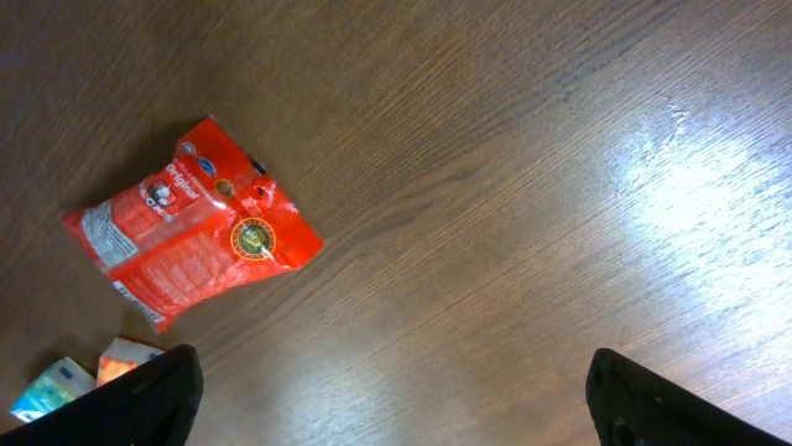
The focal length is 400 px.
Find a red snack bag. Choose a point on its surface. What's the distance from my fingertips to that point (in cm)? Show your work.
Where the fingertips would meet: at (391, 369), depth ≈ 9.5 cm
Red snack bag: at (202, 231), depth ≈ 25.5 cm
Forward = object depth − fingertip depth = 25.5 − 9.5 = 16.0 cm
Right of the fingertips ≈ -12.1 cm
Down from the fingertips ≈ -2.9 cm
Straight-line distance = √(forward² + right² + down²) = √(16.0² + (-12.1)² + (-2.9)²) = 20.3 cm
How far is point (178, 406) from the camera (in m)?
0.09
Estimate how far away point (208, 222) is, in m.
0.25
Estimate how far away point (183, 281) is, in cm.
27.5
